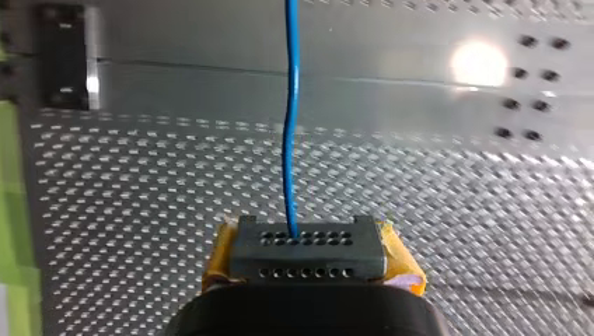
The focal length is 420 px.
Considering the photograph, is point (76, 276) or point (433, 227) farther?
point (76, 276)

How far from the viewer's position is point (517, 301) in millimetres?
497

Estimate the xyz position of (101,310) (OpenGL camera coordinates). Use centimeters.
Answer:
(-23.8, -15.7, -51.1)

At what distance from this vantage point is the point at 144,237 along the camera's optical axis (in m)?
0.477

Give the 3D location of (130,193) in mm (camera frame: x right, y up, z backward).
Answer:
(-183, -15, -460)

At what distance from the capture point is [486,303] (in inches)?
19.63

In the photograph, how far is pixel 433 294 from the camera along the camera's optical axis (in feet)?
1.627

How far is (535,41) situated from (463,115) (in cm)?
9.2

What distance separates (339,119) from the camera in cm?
42.8

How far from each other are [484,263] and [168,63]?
402 mm

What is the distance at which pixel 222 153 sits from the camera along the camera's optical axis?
1.452 feet

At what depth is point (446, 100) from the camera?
419 mm

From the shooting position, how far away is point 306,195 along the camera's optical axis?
1.498 feet

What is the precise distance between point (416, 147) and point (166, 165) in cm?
26.4

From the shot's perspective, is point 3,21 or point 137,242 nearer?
point 3,21

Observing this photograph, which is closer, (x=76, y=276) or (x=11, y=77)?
(x=11, y=77)

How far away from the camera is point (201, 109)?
42.8cm

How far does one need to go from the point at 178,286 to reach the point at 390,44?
0.356 meters

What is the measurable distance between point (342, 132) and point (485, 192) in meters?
0.167

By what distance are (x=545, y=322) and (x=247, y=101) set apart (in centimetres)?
43.6

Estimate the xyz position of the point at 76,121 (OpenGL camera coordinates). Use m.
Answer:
(-0.228, 0.060, -0.435)
